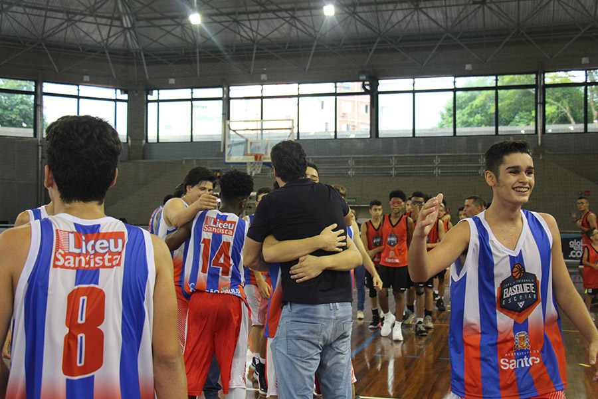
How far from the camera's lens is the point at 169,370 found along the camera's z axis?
5.62 feet

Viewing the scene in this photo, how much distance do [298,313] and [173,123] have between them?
2151cm

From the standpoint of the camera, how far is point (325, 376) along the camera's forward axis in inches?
111

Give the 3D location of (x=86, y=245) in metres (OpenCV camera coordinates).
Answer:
(-0.67, 0.14, 1.62)

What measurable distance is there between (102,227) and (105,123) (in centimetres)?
35

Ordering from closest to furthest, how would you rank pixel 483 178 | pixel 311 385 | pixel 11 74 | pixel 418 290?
pixel 311 385 < pixel 418 290 < pixel 483 178 < pixel 11 74

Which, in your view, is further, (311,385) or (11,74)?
(11,74)

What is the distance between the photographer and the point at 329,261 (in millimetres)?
2793

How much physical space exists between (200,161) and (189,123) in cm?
231

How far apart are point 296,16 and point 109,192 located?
1046cm

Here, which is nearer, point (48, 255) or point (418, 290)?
point (48, 255)

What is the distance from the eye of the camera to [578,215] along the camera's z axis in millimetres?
17328

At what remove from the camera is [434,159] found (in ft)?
63.6

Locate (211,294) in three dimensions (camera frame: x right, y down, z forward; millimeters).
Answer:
(-641, 699, 3762)

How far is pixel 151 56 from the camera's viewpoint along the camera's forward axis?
21500 millimetres

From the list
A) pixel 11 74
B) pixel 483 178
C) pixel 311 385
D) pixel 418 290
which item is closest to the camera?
pixel 311 385

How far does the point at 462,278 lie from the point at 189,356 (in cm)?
202

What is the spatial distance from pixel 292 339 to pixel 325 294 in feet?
0.96

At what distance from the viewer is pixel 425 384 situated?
5.33 m

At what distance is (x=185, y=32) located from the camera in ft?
66.7

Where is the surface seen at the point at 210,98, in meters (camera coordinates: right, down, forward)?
(-3.91, -4.44, 22.64)

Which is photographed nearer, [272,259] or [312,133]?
[272,259]

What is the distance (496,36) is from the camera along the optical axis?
63.4 feet
